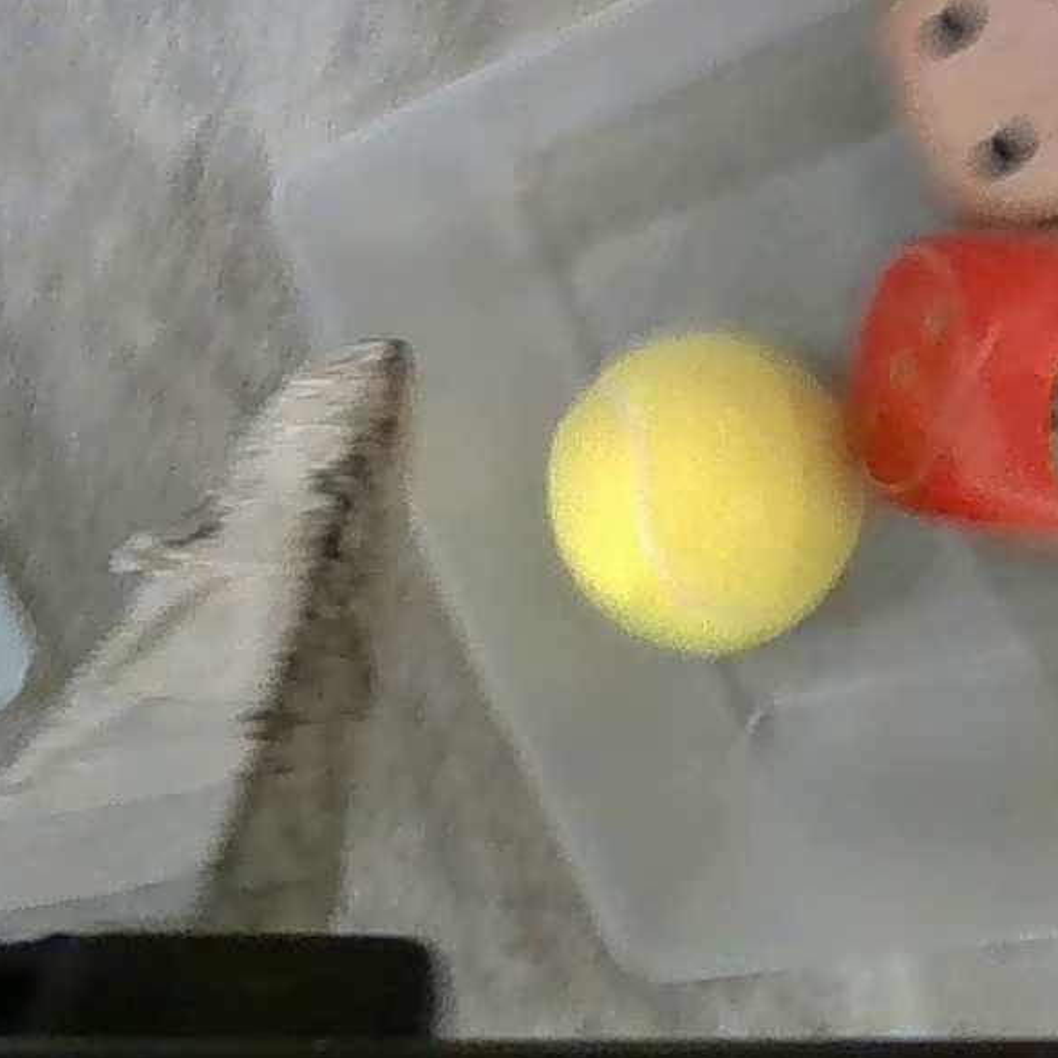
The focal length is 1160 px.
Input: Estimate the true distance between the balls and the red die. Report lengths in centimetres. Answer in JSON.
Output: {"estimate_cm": 5.9}
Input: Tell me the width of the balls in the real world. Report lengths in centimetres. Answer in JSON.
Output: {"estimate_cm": 6.5}
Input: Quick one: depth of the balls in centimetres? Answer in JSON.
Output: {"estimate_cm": 22.6}
